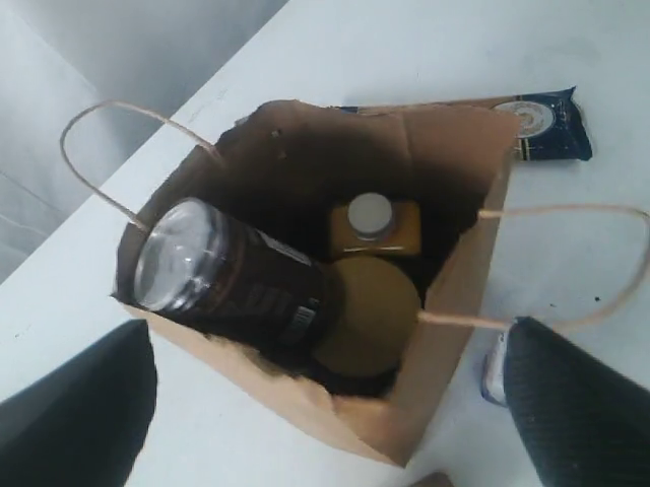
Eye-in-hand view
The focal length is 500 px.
Is the yellow jar at pixel (373, 224) offset to the right relative to the end effector? True or false?
true
Down or up: in the picture, where is the tan-lidded jar at pixel (366, 329) compared with the yellow jar at pixel (373, 224)?
down
Is the tan-lidded jar at pixel (366, 329) left or right of the fingertips from this viewpoint?
right
Which side should the bag at pixel (457, 275) be moved toward, right or left in this photo, to come in line with the gripper?
left
